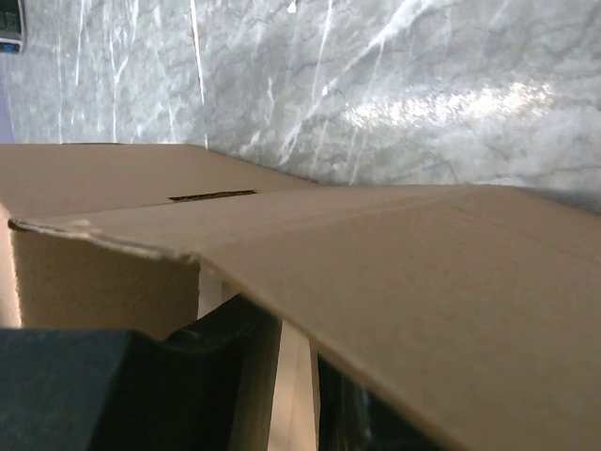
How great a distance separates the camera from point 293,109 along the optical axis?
0.496 ft

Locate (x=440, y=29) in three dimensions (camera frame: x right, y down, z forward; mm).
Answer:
(39, -56, 106)

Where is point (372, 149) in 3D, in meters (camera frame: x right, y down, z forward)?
(0.023, -0.026, 0.130)

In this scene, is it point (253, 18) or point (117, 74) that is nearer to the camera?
point (253, 18)

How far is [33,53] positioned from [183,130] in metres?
0.30

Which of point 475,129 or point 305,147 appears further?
point 305,147

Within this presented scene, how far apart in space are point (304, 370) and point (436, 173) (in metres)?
0.11

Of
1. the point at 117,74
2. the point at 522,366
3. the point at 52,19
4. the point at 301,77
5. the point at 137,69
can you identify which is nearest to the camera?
the point at 522,366

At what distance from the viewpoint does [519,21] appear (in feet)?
0.31

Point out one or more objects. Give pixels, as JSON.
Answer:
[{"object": "cardboard strip", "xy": [297, 385]}]

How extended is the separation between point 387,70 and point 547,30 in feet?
0.15

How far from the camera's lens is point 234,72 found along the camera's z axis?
0.565 ft

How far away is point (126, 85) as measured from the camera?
0.824ft

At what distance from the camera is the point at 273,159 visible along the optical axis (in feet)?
0.54

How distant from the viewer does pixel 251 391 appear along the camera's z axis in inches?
2.95

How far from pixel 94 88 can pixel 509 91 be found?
30.3 centimetres

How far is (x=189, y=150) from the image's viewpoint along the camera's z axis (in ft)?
0.61

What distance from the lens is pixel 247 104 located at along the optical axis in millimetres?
170
